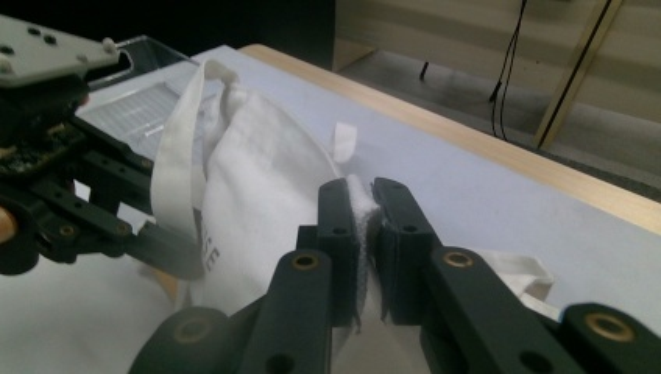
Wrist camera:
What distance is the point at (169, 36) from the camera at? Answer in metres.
~0.882 metres
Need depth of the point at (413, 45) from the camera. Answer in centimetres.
~155.7 centimetres
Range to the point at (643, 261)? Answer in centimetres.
~28.1 centimetres
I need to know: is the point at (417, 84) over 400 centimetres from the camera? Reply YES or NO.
NO
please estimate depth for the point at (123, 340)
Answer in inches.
~10.0 inches
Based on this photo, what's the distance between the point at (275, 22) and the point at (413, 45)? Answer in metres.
~0.715 metres
